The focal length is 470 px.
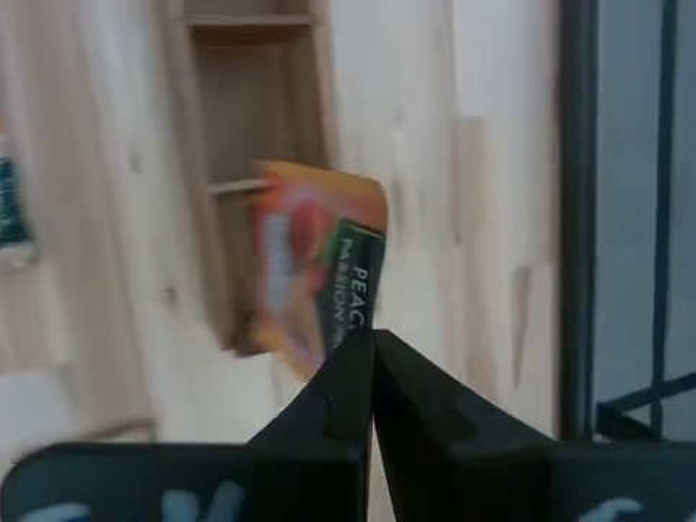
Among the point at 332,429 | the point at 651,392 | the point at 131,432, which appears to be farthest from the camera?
the point at 651,392

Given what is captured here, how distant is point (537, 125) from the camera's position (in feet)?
1.19

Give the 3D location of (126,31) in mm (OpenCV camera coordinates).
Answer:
(-117, -122, 244)

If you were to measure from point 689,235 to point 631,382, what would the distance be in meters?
0.57

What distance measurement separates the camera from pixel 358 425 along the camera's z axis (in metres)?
0.06

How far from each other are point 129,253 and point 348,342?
0.20 metres

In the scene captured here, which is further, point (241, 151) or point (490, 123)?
point (490, 123)

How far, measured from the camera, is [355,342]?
0.318 ft

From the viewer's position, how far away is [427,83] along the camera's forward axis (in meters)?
0.32

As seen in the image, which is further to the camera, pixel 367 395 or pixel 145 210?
pixel 145 210

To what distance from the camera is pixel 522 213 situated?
1.209ft

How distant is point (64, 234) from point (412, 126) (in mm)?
223

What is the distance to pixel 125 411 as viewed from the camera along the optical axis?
0.27m

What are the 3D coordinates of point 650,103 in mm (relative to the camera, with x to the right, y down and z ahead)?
(995, -519, 1593)

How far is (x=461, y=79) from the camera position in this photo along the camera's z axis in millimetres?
331

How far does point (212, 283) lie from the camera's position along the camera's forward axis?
0.776 ft

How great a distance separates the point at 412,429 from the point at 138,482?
0.150 feet
